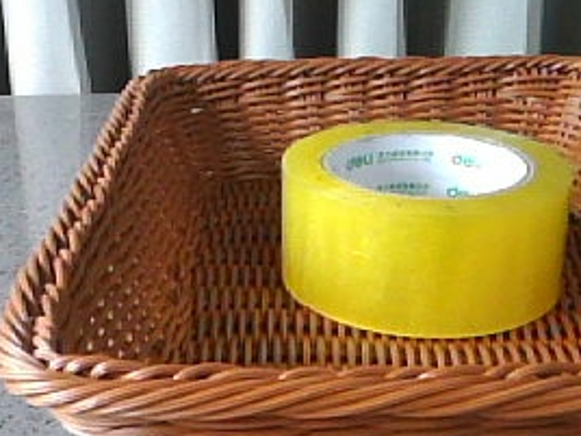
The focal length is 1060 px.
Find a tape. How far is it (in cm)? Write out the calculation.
Location: (425, 228)
Edges: (282, 229), (564, 229)
Size in the image = 564 − 282 = 282 px
True size ≈ 10.6 cm
Depth = focal length × true size / size in the image = 1060 × 10.6 / 282 = 39.8 cm
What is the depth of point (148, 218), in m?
0.422
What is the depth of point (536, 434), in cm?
25.3
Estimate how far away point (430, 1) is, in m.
0.767
